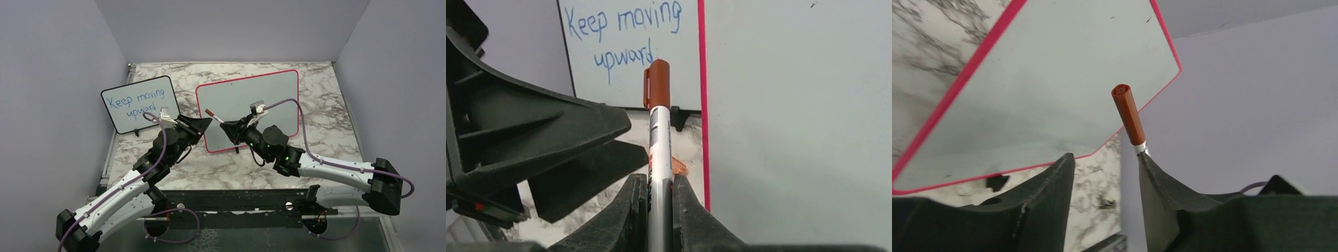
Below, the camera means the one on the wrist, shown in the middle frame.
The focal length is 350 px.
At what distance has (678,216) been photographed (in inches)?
3.69

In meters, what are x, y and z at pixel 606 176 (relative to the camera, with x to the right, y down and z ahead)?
(-0.039, 0.031, 0.214)

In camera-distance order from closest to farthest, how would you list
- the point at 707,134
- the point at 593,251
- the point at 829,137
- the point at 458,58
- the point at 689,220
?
the point at 593,251, the point at 689,220, the point at 458,58, the point at 829,137, the point at 707,134

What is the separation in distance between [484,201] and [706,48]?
0.189 metres

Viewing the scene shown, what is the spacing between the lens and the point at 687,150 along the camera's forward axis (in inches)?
19.55

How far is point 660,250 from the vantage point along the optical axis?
0.093m

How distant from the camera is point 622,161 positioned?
21.6cm

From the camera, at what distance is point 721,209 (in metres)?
0.311

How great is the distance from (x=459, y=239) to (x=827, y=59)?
25.63 inches

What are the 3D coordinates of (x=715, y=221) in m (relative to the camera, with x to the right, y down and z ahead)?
(0.012, 0.025, 0.090)

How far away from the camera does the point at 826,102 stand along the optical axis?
22.7 cm

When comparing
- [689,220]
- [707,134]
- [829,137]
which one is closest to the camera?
[689,220]

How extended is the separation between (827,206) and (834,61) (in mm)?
104

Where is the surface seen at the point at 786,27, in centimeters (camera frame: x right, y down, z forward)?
(7.9, -6.6, 23.1)

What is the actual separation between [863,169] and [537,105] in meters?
0.205

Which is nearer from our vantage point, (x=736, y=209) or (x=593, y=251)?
(x=593, y=251)

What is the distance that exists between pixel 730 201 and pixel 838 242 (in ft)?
0.300

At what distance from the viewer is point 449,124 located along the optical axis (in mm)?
162

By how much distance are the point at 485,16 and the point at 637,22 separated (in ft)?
0.838

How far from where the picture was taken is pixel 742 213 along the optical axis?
298mm

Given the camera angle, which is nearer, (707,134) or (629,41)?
(707,134)

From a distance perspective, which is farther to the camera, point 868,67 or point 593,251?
point 868,67

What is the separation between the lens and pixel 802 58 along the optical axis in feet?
0.753
